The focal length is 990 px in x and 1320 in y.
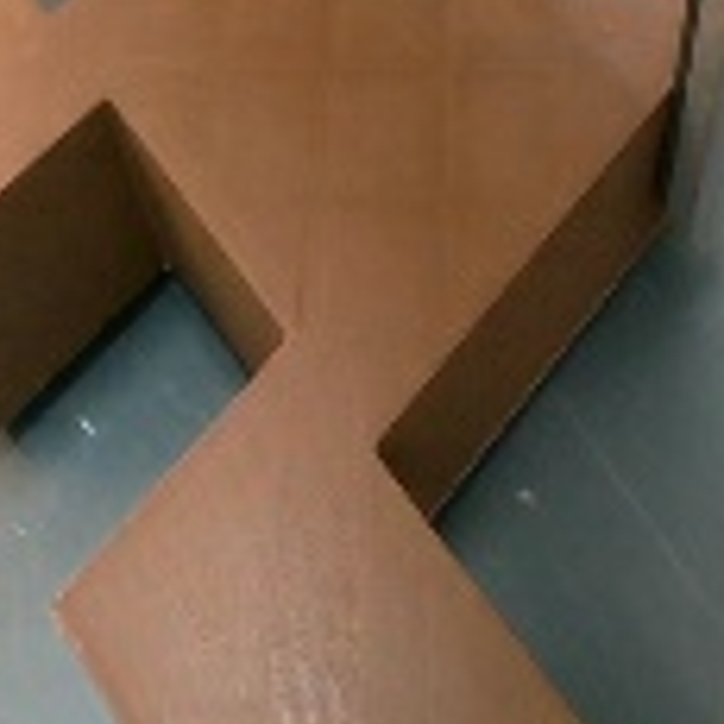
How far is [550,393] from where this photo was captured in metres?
0.139

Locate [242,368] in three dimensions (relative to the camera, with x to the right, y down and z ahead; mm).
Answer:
(-17, 0, 145)

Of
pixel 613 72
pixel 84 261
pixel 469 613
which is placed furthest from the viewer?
pixel 84 261

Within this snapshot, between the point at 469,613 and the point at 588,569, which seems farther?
the point at 588,569

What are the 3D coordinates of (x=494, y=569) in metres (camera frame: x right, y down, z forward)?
(0.018, 0.020, 0.132)

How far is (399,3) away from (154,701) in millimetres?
71

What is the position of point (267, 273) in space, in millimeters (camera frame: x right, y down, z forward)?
(-11, -8, 117)

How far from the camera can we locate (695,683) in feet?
0.410

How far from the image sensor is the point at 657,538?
0.131 metres

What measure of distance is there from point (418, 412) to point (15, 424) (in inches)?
2.47

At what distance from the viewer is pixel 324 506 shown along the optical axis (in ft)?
0.351

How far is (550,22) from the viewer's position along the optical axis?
0.412 feet

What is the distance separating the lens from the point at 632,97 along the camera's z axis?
121 millimetres

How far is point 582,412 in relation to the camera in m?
0.138

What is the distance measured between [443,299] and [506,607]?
35mm

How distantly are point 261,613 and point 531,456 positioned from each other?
48mm

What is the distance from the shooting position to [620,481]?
5.27 inches

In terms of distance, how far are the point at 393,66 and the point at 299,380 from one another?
35 millimetres

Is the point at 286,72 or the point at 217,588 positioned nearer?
the point at 217,588

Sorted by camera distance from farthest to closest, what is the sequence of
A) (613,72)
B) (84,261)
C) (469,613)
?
(84,261) → (613,72) → (469,613)

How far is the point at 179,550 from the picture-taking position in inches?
4.21
